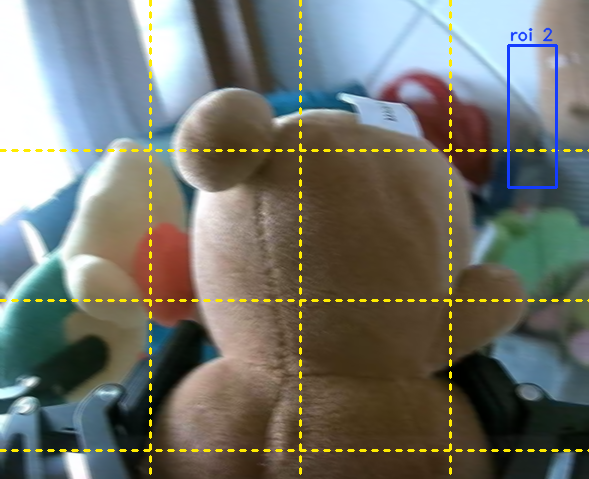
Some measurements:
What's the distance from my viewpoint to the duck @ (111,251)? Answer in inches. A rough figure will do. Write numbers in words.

Five inches

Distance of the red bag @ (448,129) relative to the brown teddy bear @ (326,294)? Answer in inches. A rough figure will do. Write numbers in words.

Twenty-two inches

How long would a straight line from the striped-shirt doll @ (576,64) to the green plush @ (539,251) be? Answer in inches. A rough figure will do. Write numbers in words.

Twelve inches

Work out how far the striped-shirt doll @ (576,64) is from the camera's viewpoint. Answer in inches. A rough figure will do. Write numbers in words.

Twelve inches

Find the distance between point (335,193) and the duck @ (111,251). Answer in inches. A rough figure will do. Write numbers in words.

Five inches

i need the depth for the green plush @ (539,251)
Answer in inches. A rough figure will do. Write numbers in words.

Thirteen inches

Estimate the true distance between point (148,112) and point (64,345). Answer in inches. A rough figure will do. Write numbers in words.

Fifty-nine inches

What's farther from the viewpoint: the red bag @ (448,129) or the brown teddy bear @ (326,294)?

The red bag

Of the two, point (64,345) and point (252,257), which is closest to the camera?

Point (252,257)

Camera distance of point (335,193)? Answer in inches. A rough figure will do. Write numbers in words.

Three inches

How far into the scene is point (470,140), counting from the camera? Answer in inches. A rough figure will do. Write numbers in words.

Twenty inches

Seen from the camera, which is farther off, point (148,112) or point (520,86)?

Point (148,112)

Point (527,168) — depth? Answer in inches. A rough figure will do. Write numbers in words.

Twenty inches

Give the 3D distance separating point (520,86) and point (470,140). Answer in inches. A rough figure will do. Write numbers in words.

Seven inches

